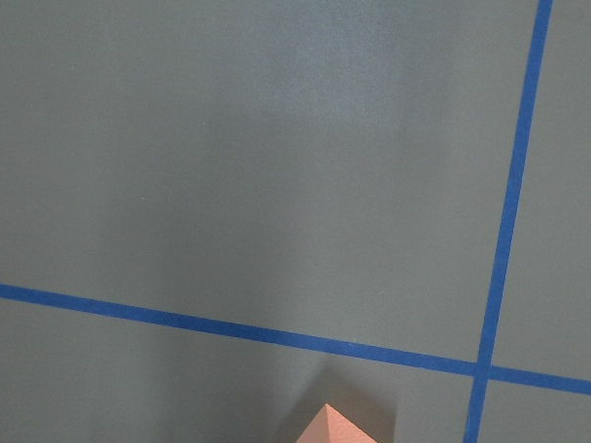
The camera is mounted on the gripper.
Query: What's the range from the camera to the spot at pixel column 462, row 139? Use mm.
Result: 323 millimeters
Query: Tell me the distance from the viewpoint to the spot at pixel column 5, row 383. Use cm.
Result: 32.8 centimeters
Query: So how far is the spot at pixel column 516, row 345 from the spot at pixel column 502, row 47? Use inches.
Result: 8.5 inches
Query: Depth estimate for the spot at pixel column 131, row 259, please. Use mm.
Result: 327 millimeters
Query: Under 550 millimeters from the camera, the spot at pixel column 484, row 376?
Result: Yes
